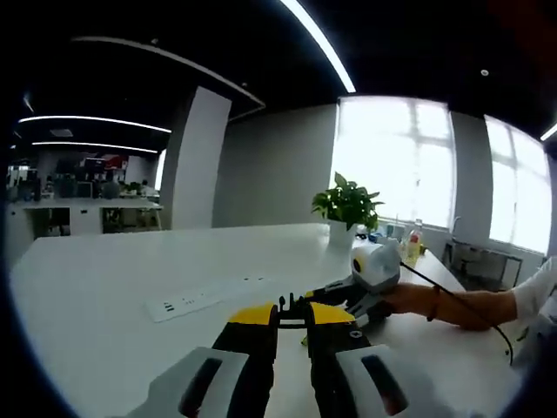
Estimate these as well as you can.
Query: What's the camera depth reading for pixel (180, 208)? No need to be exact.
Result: Around 2.2 m
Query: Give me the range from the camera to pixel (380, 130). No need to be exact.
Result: Around 2.1 m
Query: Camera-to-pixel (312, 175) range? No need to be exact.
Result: Around 2.6 m
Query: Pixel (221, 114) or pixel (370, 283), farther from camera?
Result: Pixel (221, 114)
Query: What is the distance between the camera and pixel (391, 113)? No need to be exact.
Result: Around 2.0 m
